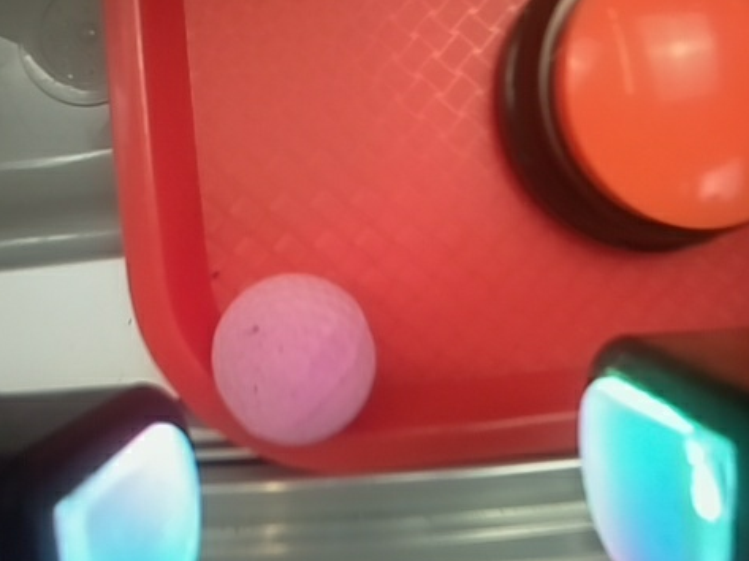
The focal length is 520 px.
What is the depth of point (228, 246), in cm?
15.3
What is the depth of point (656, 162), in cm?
12.3
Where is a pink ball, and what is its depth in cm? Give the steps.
Pixel: (293, 360)
Edge pixels: (293, 274), (293, 444)
Size in pixels = 444 - 274 = 170 px
Physical size ~ 4.2 cm
Depth = focal length * physical size / size in pixels = 520 * 4.2 / 170 = 12.8 cm
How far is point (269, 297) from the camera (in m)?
0.132
